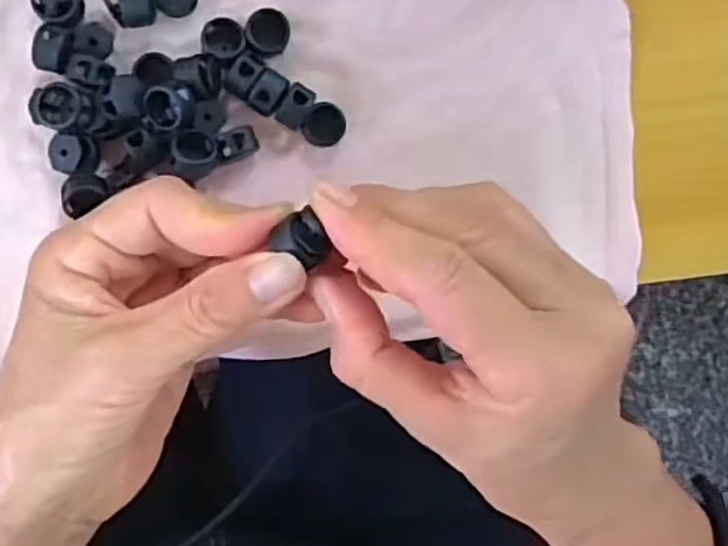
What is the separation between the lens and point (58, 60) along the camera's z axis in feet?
0.888

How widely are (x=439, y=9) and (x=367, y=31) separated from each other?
0.104ft

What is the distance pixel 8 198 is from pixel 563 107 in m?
0.227

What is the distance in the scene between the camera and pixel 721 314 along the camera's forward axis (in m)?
0.920

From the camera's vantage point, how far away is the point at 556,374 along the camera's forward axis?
0.646ft

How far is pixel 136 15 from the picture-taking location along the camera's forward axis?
275 mm

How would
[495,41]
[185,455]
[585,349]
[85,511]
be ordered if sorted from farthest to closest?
[185,455]
[495,41]
[85,511]
[585,349]

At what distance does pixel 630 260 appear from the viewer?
0.316 metres

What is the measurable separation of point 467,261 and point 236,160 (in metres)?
0.123

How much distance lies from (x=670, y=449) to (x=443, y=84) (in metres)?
0.761

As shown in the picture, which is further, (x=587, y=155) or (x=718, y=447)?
(x=718, y=447)

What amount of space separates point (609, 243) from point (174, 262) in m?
0.182

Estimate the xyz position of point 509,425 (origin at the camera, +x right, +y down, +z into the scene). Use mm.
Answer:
(42, 44, 213)

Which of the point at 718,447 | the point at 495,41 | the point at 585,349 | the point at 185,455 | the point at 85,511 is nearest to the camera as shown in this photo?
the point at 585,349

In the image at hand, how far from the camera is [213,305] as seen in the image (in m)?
0.217

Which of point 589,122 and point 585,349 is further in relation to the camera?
point 589,122

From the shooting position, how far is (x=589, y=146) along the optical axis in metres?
0.314

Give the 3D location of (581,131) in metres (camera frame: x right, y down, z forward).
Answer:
(0.092, -0.060, 0.314)

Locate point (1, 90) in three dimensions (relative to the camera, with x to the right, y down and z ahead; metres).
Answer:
(-0.138, -0.070, 0.282)

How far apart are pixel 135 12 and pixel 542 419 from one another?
0.204 meters

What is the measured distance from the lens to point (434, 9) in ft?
0.993

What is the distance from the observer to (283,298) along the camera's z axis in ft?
0.723

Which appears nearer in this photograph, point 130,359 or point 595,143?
point 130,359
